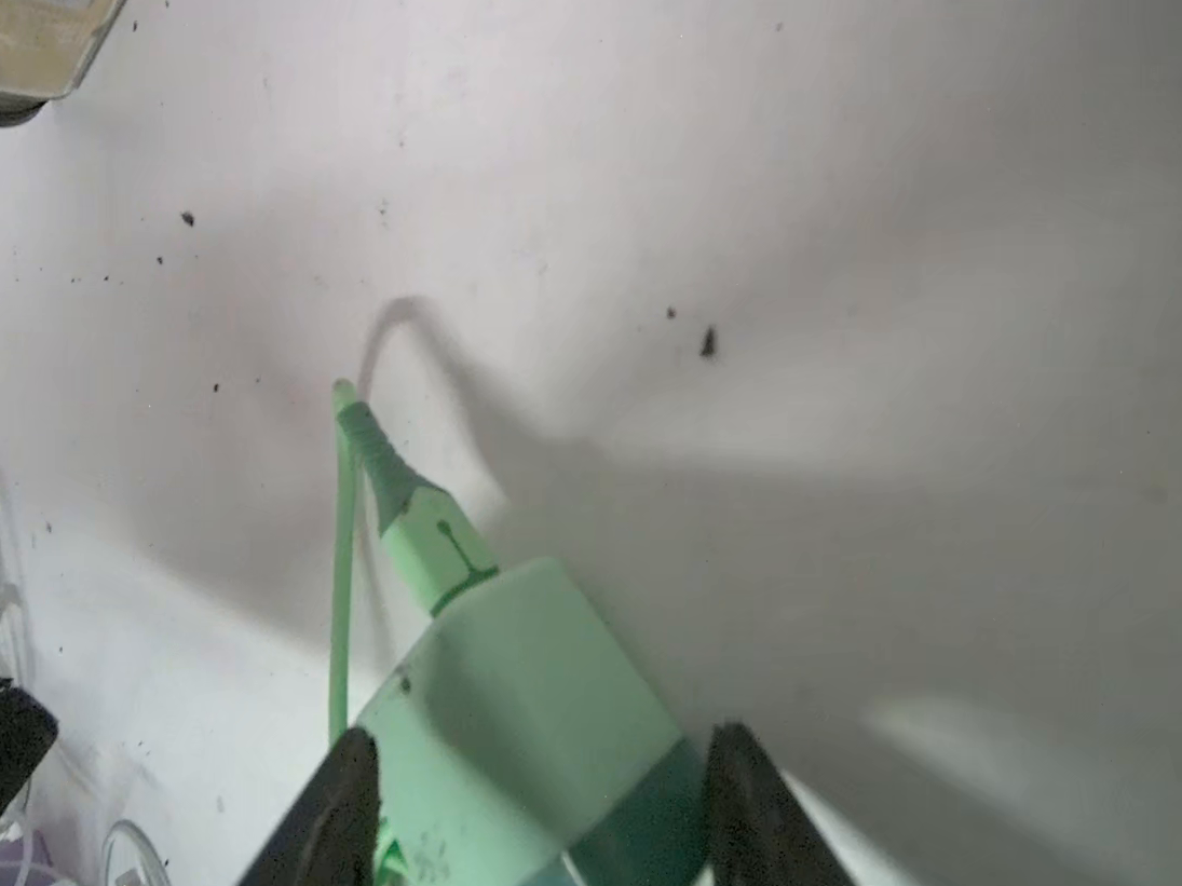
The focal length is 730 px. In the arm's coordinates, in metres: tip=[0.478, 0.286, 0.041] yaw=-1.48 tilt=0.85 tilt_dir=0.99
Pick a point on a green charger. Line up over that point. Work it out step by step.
Green charger: pixel (542, 774)
Going straight down, the gripper lands at: (535, 761)
Offset right in the picture: about 0.002 m
Offset up in the picture: about -0.001 m
Picture right, in the arm's axes = (cos(yaw), sin(yaw)) = (cos(-1.48), sin(-1.48)) = (0.091, -0.996)
Picture up, in the arm's axes = (-sin(yaw), cos(yaw)) = (0.996, 0.091)
Move = offset right * picture right + offset up * picture up = 0.002 * (0.091, -0.996) + (-0.001) * (0.996, 0.091) = (-0.001, -0.002) m
Target = tip + move = (0.478, 0.286) + (-0.001, -0.002) = (0.477, 0.284) m
Distance to move = sqrt((-0.001)^2 + (-0.002)^2) = 0.002 m
Lined up before the move (within 0.02 m)? 0.002 < 0.02, so yes
